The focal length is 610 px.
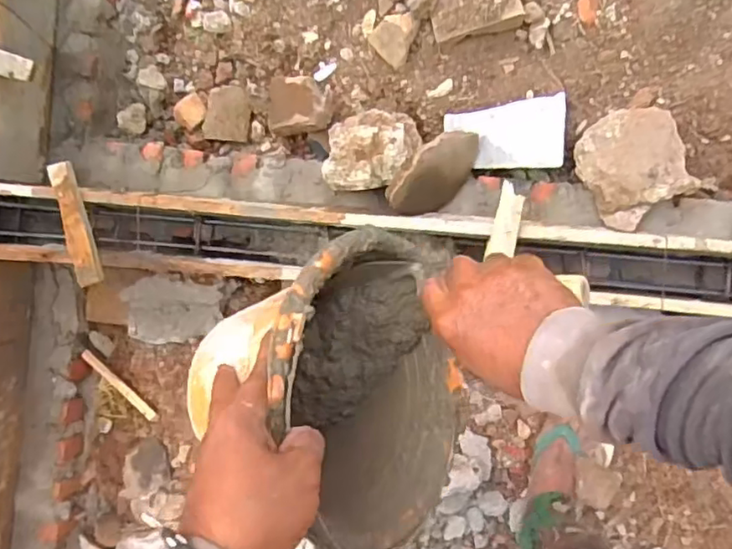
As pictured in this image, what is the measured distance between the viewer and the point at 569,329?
41.3cm

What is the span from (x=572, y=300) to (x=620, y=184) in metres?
0.646

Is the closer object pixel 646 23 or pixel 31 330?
pixel 646 23

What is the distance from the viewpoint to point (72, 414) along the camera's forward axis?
47.11 inches

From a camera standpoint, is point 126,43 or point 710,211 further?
point 126,43

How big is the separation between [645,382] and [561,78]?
81.1 cm

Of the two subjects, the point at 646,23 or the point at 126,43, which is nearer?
the point at 646,23

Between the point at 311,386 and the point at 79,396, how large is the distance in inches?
31.21

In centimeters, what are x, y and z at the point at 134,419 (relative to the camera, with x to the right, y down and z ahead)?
(-45.2, 28.3, 119.7)

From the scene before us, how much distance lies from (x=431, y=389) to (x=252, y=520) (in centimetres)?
29.3

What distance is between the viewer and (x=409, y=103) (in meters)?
1.113

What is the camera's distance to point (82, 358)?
3.877 feet

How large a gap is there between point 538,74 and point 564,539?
0.740 meters

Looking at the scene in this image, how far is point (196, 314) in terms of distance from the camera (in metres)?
1.086

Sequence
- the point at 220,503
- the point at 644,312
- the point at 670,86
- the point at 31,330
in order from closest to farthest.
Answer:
the point at 220,503 → the point at 644,312 → the point at 670,86 → the point at 31,330

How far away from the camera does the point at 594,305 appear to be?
899 mm

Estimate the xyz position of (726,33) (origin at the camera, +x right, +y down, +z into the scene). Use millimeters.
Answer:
(555, -372, 944)

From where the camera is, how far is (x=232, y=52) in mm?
1143

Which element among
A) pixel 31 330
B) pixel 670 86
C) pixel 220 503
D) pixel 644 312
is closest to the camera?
pixel 220 503

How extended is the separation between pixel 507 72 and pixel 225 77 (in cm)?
51.7

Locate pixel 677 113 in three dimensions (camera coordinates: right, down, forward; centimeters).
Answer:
(52.1, -27.0, 102.9)

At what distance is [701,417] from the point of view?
0.326m

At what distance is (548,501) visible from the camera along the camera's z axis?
970mm
